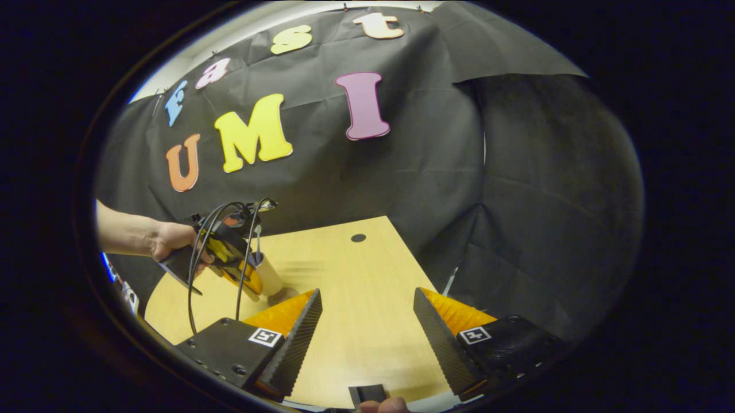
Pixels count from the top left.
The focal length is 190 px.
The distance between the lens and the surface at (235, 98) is 0.537 m.
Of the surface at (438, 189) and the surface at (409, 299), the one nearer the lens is the surface at (409, 299).
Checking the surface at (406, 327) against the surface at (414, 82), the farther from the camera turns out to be the surface at (414, 82).
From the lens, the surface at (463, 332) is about 0.065 m away.
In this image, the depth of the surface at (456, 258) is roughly 0.992 m.
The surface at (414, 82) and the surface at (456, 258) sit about 1.079 m from each other.
